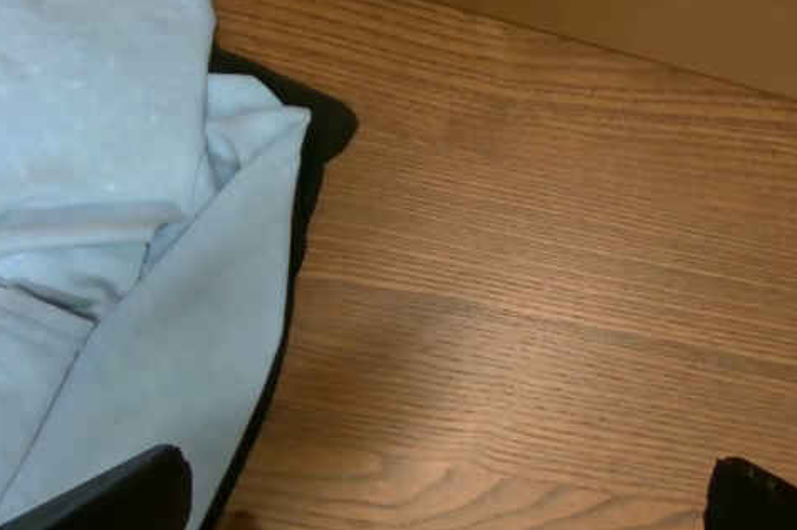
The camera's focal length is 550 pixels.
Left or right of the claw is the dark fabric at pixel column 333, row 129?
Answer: left
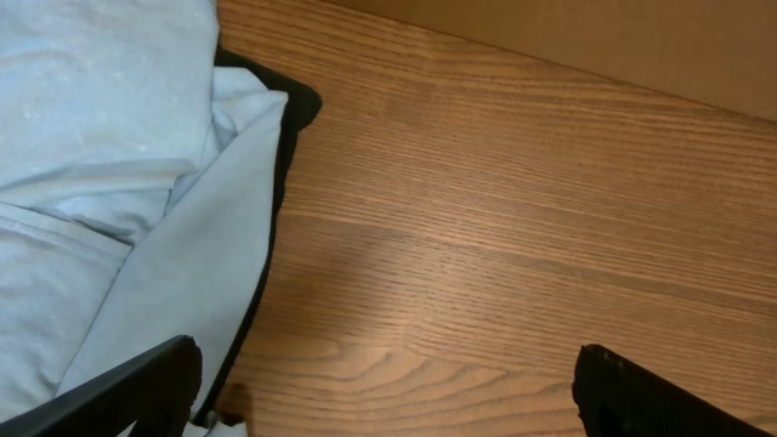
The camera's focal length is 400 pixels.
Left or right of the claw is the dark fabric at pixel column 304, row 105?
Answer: left
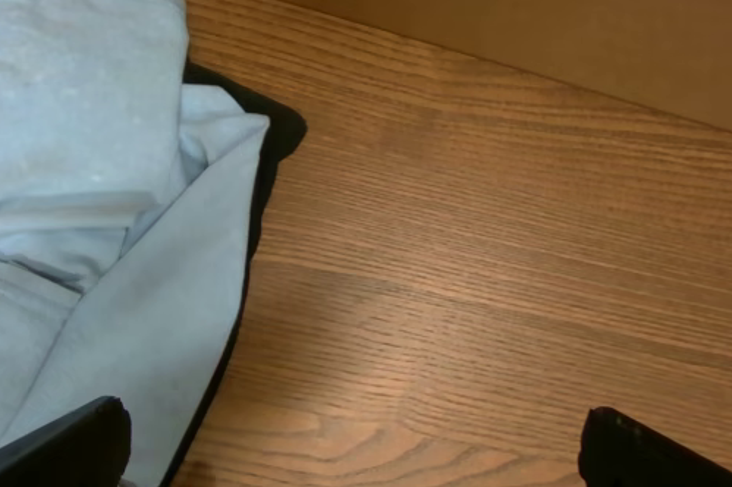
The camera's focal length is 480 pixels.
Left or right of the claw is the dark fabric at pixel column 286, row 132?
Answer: left
